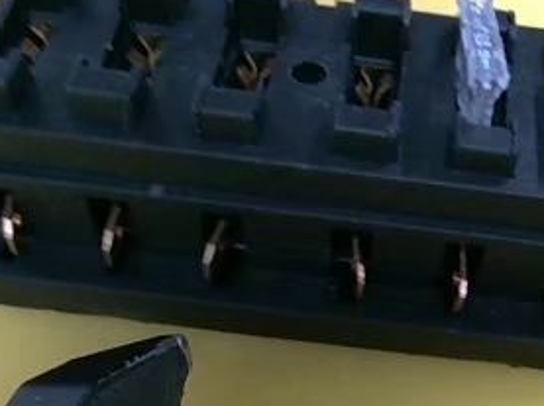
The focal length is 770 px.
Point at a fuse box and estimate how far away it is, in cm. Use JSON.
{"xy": [293, 165], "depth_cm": 9.4}
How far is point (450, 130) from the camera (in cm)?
9.7
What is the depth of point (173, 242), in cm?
10.4
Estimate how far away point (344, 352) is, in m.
0.11
